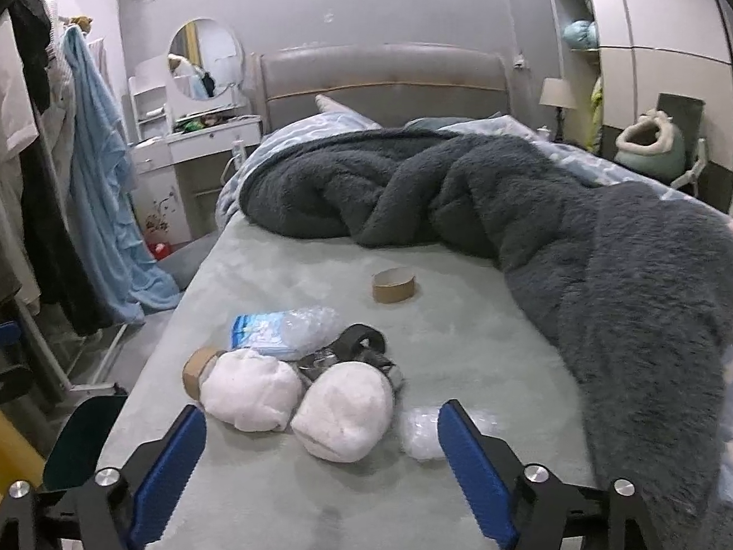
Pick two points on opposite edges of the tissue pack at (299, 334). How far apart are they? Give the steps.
Real size ~ 10.4 cm
Edges: (231, 342), (342, 330)
Apparent size = sqrt((342 - 231)**2 + (342 - 330)**2) = 112 px
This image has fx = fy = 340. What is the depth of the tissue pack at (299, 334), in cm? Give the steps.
Depth = focal length * real size / apparent size = 340 * 10.4 / 112 = 31.6 cm
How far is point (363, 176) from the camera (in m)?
0.509
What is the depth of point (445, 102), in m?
1.587
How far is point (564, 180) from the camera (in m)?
0.316
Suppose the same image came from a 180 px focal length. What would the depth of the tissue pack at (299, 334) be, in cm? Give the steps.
Depth = focal length * real size / apparent size = 180 * 10.4 / 112 = 16.7 cm
